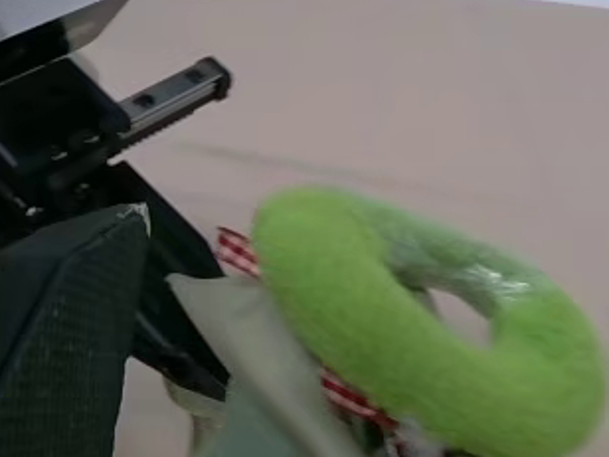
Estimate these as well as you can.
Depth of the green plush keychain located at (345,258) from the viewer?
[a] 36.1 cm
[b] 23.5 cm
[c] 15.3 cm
[c]
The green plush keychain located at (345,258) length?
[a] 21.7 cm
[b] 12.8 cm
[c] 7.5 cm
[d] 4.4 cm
[c]
